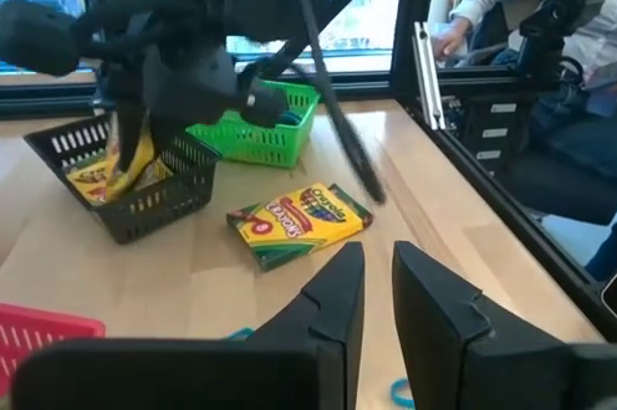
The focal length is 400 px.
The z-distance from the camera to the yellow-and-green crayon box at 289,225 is 34.2 centimetres.
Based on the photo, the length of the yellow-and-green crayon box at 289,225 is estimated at 10.8 centimetres.
